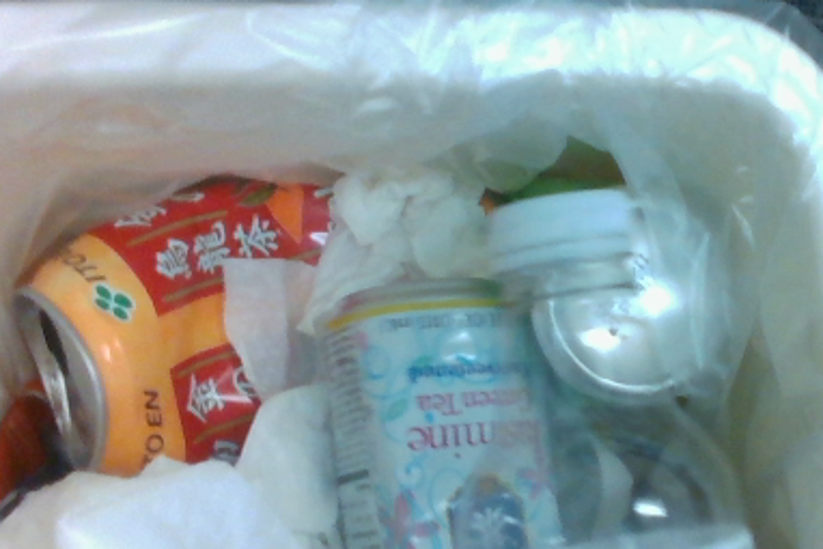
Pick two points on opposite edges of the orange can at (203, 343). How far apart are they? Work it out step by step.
Actual size ≈ 6.4 cm
Edges: (154, 209), (240, 444)
Apparent size = √((240 - 154)² + (444 - 209)²) = 250 px
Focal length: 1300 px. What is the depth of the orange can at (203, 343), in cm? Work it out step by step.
Depth = focal length × actual size / apparent size = 1300 × 6.4 / 250 = 33.3 cm
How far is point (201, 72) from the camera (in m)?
0.252
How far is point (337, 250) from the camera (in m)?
0.351
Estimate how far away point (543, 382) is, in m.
0.316
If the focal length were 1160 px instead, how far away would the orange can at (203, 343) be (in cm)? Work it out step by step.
Depth = focal length × actual size / apparent size = 1160 × 6.4 / 250 = 29.7 cm
